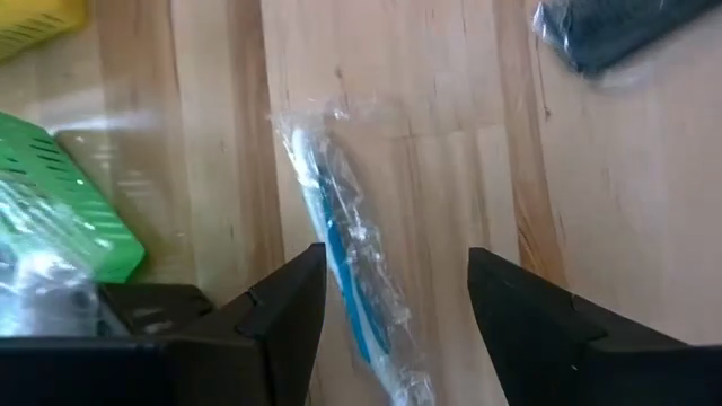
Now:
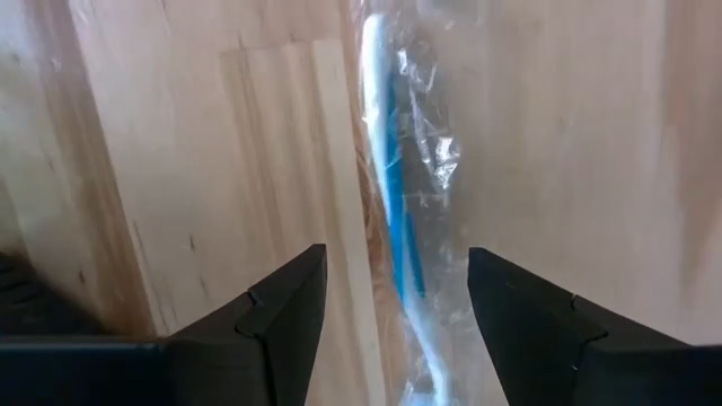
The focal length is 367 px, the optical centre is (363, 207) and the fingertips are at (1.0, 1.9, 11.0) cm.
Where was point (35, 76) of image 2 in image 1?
[233, 156]
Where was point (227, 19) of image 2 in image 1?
[400, 112]
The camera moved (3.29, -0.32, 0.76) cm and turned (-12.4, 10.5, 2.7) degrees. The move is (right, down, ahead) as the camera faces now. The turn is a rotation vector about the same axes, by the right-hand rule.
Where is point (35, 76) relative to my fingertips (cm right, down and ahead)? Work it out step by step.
In image 1: (233, 156)
Lens distortion: small
With the camera's turn undone = (233, 156) rotated by (12.4, -10.5, -2.7) degrees = (136, 71)
Shift in x = 136 - 35 = 101 px
Pixels from centre = 136 - 363 = -227 px
Depth = (focal length * move right - pixels from centre * move ahead) / shift = (367 * 3.29 - (-227) * 0.76) / 101 = (1207.43 - (-172.52)) / 101 = 1379.95 / 101 = 13.7 cm
Right of the camera ≈ -12.4 cm
Down from the camera ≈ -5.0 cm
From the fingertips = (right, down, depth) - fingertips = (-12.4, -5.0, 13.7) - (1.0, 1.9, 11.0) = (-13.4, -6.9, 2.7) cm
Between the fingers? no
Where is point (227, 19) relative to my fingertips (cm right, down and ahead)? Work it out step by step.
In image 1: (400, 112)
Lens distortion: small
With the camera's turn undone = (400, 112) rotated by (12.4, -10.5, -2.7) degrees = (326, 20)
Shift in x = 326 - 227 = 99 px
Pixels from centre = 326 - 363 = -37 px
Depth = (focal length * move right - pixels from centre * move ahead) / shift = (367 * 3.29 - (-37) * 0.76) / 99 = (1207.43 - (-28.12)) / 99 = 1235.55 / 99 = 12.5 cm
Right of the camera = (x - centre x) * depth / focal length = (227 - 363) * 12.5 / 367 = -4.6 cm
Down from the camera = (y - centre y) * depth / focal length = (19 - 207) * 12.5 / 367 = -6.4 cm
From the fingertips = (right, down, depth) - fingertips = (-4.6, -6.4, 12.5) - (1.0, 1.9, 11.0) = (-5.6, -8.3, 1.5) cm
Between the fingers? no
